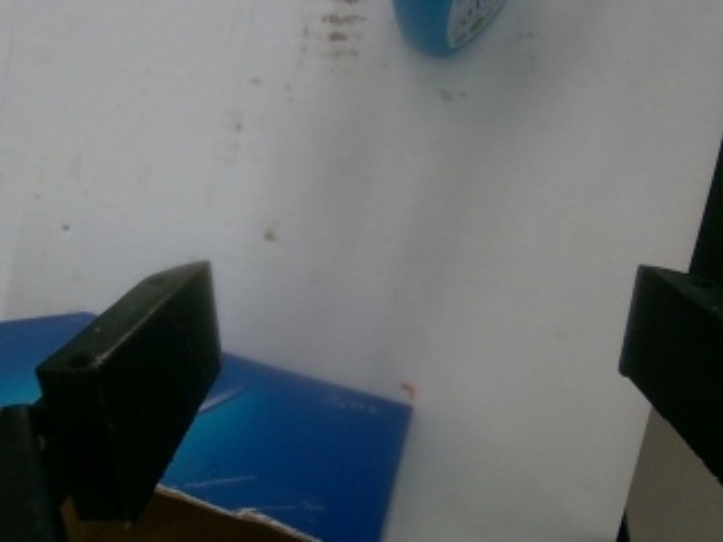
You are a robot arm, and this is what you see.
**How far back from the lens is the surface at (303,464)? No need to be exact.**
That's 0.21 metres.

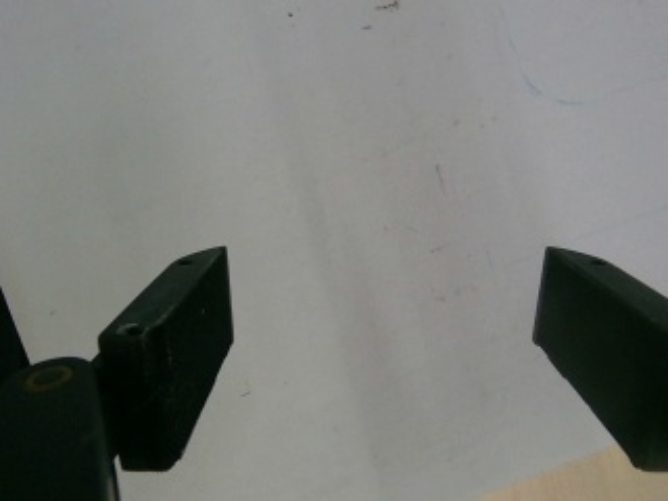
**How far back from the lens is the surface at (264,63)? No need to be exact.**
That's 0.24 metres.

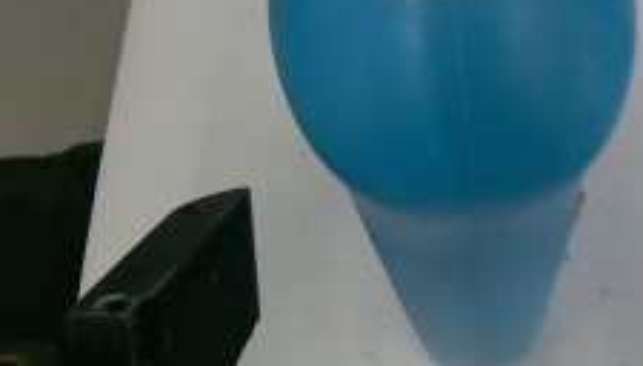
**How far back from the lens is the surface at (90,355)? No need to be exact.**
That's 0.07 metres.

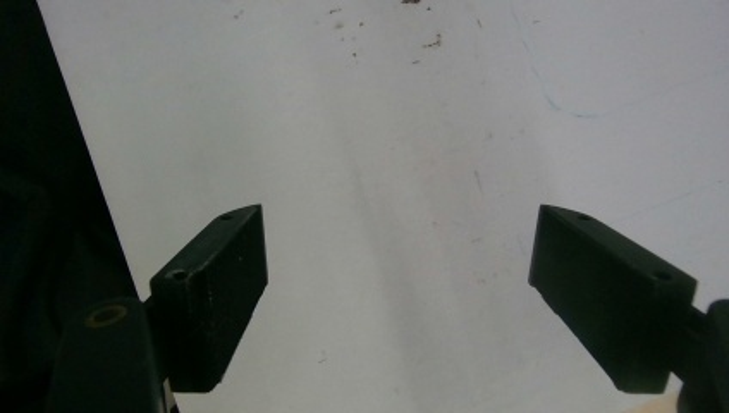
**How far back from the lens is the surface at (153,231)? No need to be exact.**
That's 0.24 metres.

